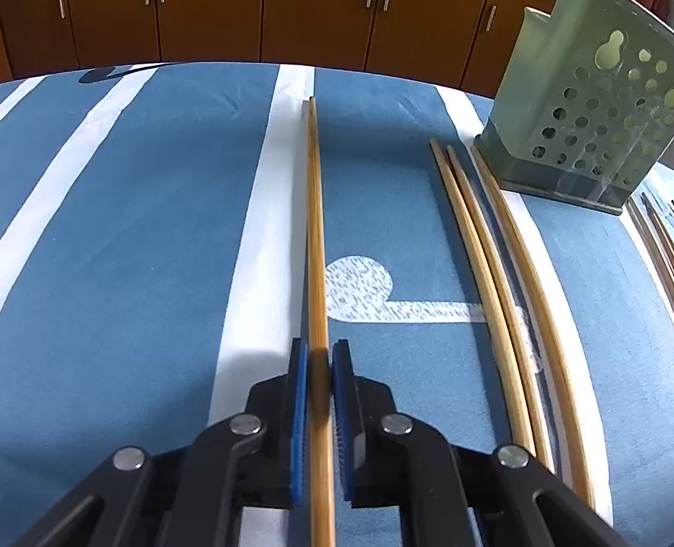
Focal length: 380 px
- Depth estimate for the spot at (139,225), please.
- I'd say 15.7 centimetres.
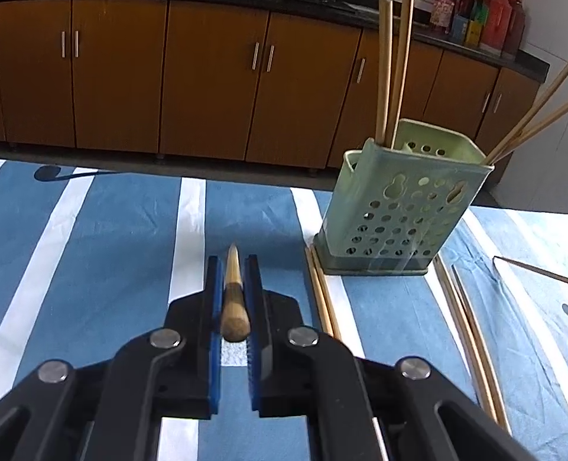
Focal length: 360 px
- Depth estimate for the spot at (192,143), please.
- I'd say 149.7 centimetres.
